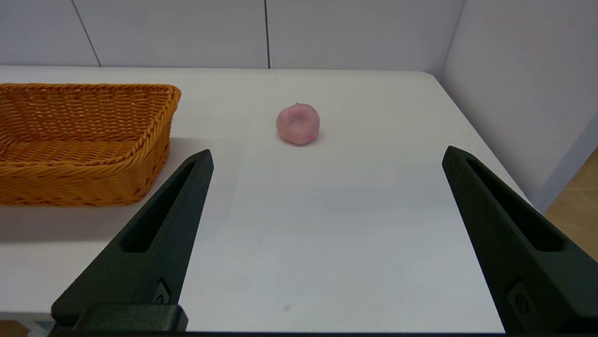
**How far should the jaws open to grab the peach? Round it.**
7 centimeters.

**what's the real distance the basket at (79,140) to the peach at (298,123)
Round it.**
33 centimeters.

